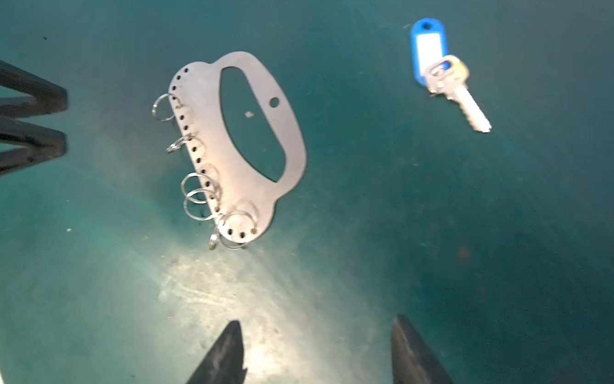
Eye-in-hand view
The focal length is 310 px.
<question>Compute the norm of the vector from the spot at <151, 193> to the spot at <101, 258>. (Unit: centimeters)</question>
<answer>5.9 cm.</answer>
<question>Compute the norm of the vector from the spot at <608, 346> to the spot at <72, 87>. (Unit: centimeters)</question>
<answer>42.9 cm.</answer>
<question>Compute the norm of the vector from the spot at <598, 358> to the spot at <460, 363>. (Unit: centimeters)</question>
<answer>6.2 cm.</answer>
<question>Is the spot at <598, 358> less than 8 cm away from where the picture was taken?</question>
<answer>No.</answer>
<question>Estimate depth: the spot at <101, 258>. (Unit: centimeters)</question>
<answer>24.4 cm.</answer>
